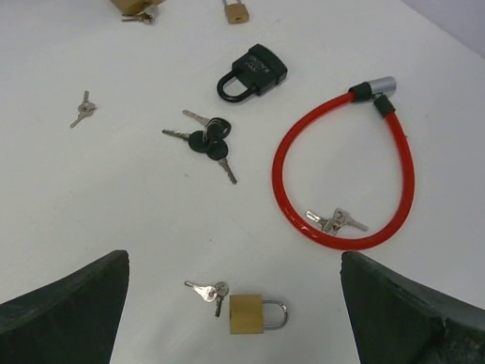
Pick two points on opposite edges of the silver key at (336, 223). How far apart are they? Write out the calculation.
Physical size ~ 2.7 cm
Endpoints: (336, 209), (337, 232)
Apparent size = sqrt((337 - 336)**2 + (232 - 209)**2) = 23 px
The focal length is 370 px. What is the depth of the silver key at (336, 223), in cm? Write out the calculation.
Depth = focal length * physical size / apparent size = 370 * 2.7 / 23 = 43.4 cm
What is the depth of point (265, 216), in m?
0.40
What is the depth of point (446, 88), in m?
0.51
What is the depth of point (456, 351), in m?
0.07
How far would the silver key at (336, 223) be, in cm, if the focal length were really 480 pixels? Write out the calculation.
Depth = focal length * physical size / apparent size = 480 * 2.7 / 23 = 56.3 cm
